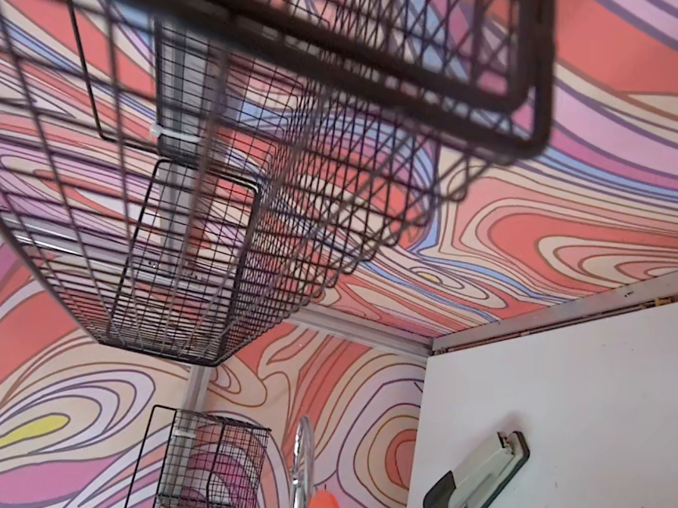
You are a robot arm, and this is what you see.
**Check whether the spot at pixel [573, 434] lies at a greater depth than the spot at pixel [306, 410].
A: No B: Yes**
A

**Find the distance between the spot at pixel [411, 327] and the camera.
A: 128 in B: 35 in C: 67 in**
B

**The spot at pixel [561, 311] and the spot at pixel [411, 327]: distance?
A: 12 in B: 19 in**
A

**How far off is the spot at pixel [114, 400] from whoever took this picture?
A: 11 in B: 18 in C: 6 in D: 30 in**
D

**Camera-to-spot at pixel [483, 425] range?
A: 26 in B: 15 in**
A

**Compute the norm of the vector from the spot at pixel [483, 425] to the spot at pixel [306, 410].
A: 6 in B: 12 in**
B

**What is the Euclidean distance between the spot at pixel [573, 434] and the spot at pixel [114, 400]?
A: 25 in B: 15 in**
A

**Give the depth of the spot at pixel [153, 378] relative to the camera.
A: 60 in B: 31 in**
B

